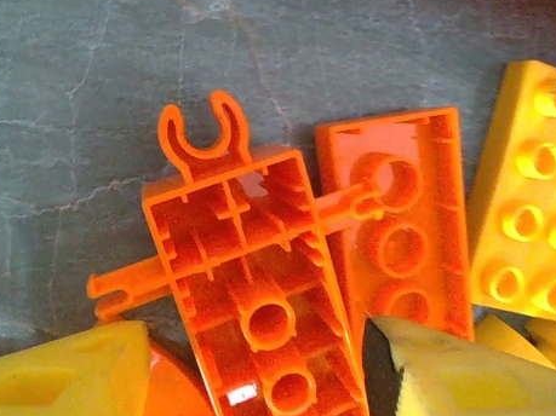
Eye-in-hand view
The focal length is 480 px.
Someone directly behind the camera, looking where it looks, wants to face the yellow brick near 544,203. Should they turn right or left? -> Right
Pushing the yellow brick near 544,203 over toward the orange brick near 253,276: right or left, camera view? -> Left
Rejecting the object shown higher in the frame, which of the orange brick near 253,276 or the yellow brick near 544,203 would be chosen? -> The orange brick
